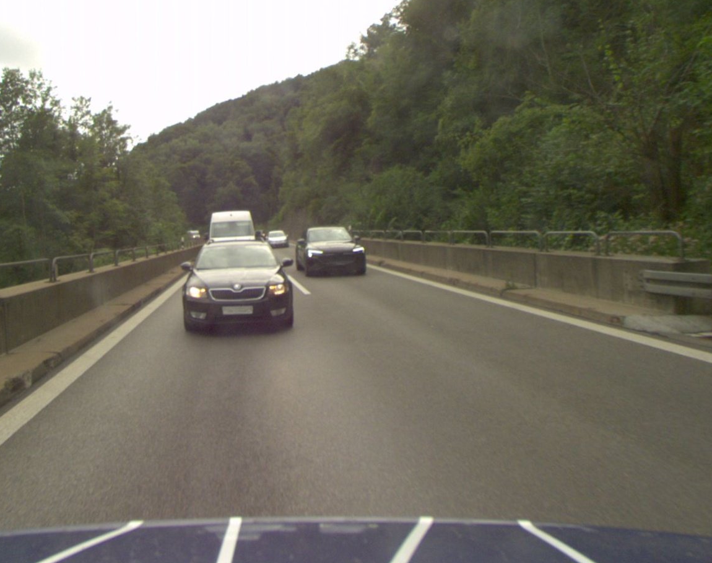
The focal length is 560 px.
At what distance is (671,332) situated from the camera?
28.1 feet

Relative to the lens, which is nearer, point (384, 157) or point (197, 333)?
point (197, 333)

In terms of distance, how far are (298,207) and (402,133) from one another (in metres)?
28.1

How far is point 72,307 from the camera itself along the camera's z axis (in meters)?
9.17

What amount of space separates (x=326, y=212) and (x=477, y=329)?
143ft

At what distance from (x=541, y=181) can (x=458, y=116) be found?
75.7ft

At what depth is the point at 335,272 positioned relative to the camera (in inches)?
817

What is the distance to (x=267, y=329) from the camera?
9693 millimetres

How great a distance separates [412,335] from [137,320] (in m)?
5.45

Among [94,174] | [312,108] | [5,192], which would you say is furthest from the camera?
[312,108]

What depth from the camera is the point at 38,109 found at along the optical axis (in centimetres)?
4765

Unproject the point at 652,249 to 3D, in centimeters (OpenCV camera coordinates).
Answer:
(510, -62, 1139)

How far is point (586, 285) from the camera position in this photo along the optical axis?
10.7 meters

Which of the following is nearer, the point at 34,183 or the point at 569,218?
the point at 569,218

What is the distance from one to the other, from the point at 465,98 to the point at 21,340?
33838mm

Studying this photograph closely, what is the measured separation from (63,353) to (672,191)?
14232 mm

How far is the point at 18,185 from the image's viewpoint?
47.3 metres

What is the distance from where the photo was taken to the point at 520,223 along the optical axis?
2189 centimetres

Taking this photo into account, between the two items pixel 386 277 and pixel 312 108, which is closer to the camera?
pixel 386 277

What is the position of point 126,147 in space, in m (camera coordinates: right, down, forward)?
(-31.83, -18.46, 72.36)

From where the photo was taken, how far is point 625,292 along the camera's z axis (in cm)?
976

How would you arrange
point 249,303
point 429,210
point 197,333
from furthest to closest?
point 429,210, point 249,303, point 197,333

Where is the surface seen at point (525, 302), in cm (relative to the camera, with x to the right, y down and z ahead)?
(295, 34, 1130)
